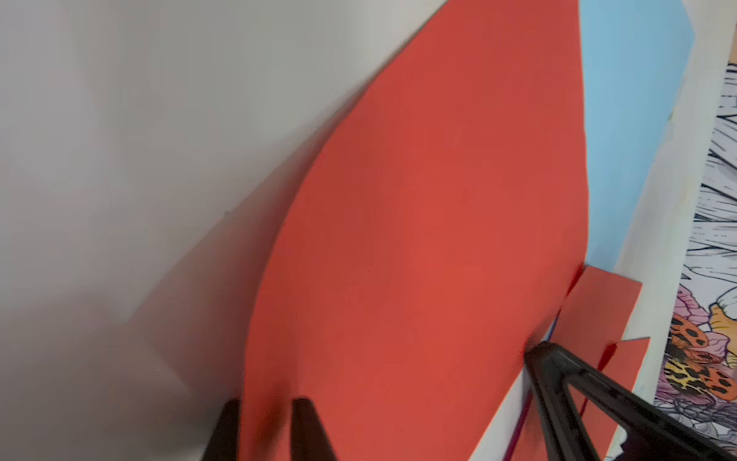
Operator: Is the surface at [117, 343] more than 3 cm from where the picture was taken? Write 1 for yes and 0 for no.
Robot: 1
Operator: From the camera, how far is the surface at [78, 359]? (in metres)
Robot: 0.061 m
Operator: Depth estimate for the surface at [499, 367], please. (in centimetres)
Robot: 20.6 cm
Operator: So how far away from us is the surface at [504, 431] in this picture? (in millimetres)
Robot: 242 mm
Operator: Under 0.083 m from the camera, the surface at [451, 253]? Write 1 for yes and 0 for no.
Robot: 0
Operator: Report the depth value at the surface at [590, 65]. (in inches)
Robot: 7.2 in
